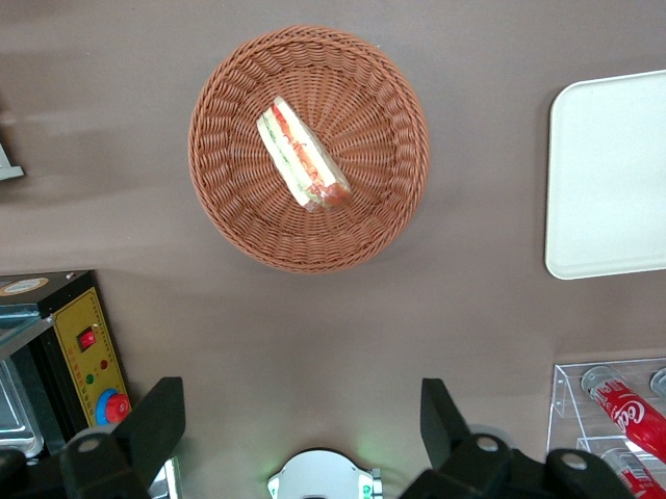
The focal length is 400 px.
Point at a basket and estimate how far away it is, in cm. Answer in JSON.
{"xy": [238, 222], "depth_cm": 53.8}
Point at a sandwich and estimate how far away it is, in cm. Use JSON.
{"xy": [302, 155], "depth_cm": 44.3}
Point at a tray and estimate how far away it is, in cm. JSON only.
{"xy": [614, 177], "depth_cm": 53.7}
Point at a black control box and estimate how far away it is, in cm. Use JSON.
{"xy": [83, 353], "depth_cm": 57.2}
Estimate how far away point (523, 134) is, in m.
0.525
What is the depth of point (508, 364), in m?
0.640
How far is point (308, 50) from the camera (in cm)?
46.3
